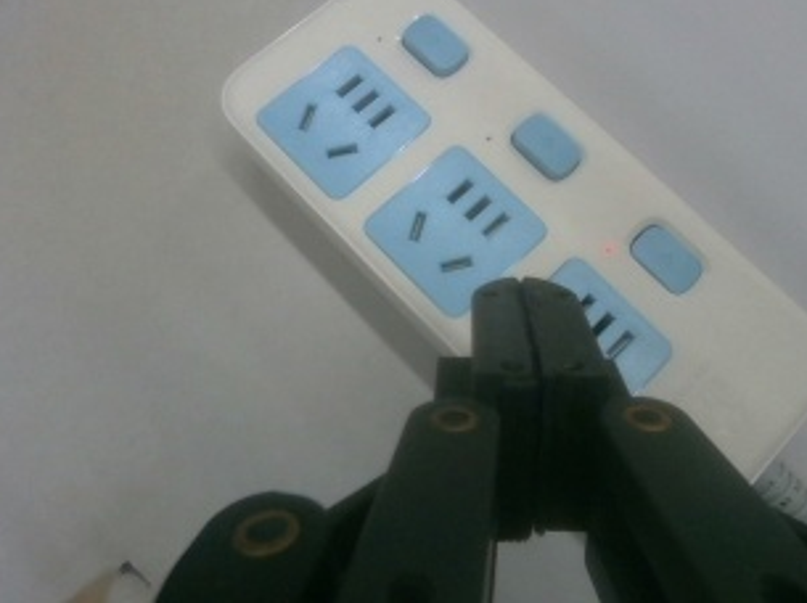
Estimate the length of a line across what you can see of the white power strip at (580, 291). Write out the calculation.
Actual size ≈ 16.3 cm
Edge pixels: (293, 29), (766, 461)
Apparent size = sqrt((766 - 293)^2 + (461 - 29)^2) = 641 px
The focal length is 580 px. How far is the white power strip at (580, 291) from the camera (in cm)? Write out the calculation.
Distance from the camera = focal length * actual size / apparent size = 580 * 16.3 / 641 = 14.7 cm
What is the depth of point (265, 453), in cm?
15.7
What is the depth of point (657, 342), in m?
0.139
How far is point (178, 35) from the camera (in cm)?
18.7
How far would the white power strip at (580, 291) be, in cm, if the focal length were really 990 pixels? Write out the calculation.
Distance from the camera = focal length * actual size / apparent size = 990 * 16.3 / 641 = 25.2 cm
